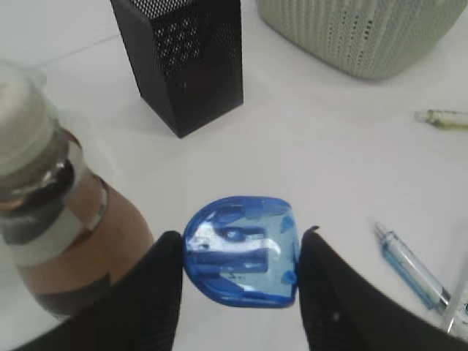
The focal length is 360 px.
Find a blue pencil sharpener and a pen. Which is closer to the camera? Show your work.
Blue pencil sharpener: at (241, 241), depth ≈ 12.4 cm
Pen: at (434, 296), depth ≈ 22.2 cm
Compare the depths: 12.4 < 22.2
Answer: blue pencil sharpener
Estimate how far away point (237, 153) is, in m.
0.30
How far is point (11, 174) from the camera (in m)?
0.10
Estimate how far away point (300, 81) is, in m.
0.35
